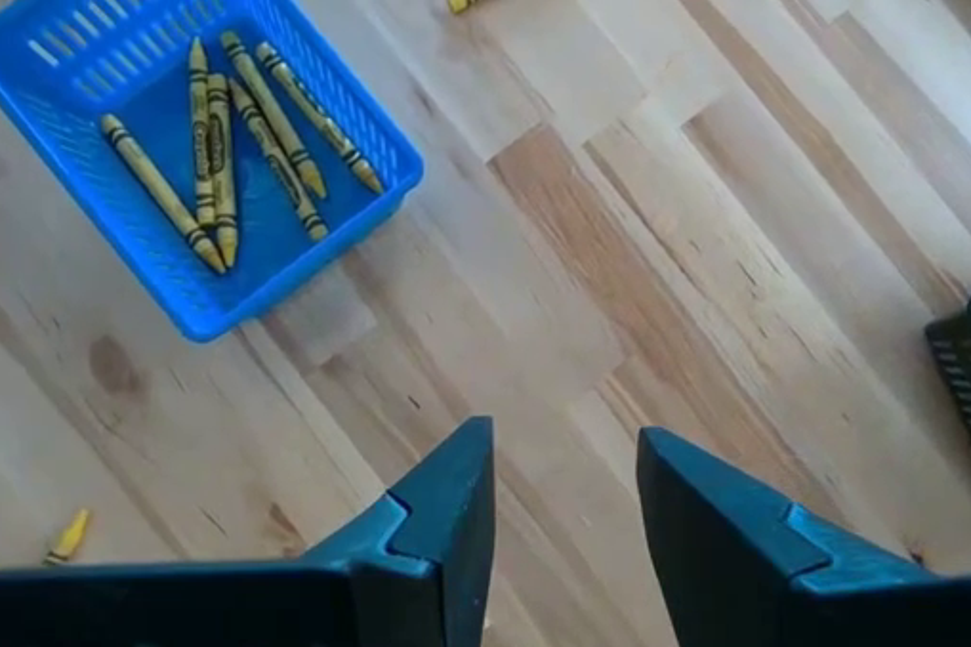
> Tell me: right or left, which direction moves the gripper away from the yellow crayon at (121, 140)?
right
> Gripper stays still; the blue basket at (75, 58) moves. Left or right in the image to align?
right
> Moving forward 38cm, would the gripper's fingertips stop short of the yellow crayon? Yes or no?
No
